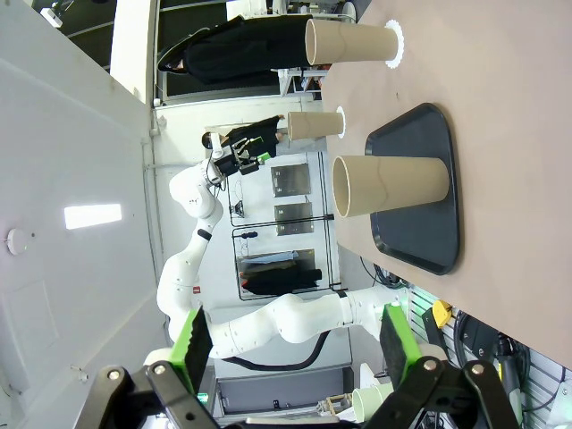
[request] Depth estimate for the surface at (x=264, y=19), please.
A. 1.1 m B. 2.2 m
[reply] B
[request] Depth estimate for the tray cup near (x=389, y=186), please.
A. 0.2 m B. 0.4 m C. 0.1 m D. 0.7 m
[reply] B
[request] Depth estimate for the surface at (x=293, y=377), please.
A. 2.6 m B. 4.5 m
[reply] B
